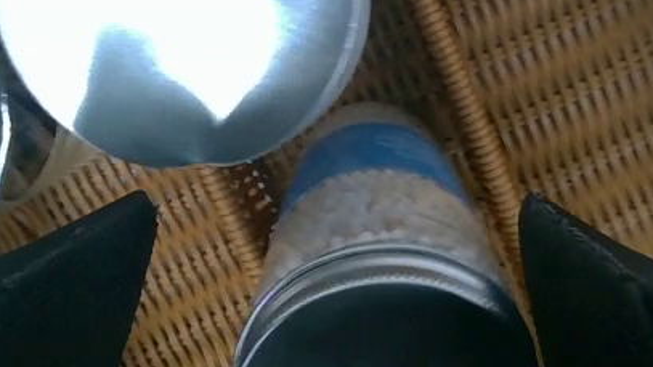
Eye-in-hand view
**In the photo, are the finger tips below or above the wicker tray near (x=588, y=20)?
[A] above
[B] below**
B

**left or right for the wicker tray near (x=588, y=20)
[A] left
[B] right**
B

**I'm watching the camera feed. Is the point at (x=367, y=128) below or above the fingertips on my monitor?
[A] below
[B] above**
B

